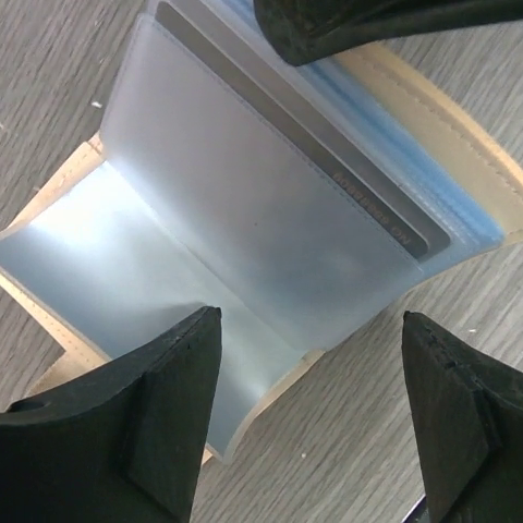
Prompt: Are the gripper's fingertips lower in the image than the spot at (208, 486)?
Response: no

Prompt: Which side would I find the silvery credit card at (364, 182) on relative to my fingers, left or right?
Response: right

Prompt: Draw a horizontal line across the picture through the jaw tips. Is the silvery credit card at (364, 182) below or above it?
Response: above

